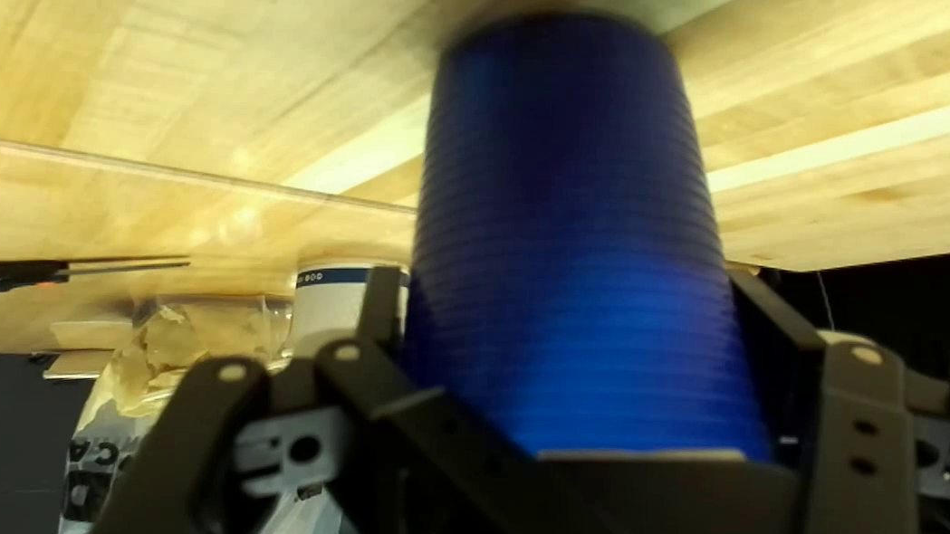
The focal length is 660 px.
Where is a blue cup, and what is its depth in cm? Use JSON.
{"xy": [571, 233], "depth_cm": 12.7}
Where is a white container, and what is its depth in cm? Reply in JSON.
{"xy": [328, 303], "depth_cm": 43.6}
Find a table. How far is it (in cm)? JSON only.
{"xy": [82, 35], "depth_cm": 15.7}
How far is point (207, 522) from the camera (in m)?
0.081
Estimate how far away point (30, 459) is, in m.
5.138
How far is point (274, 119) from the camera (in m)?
0.207
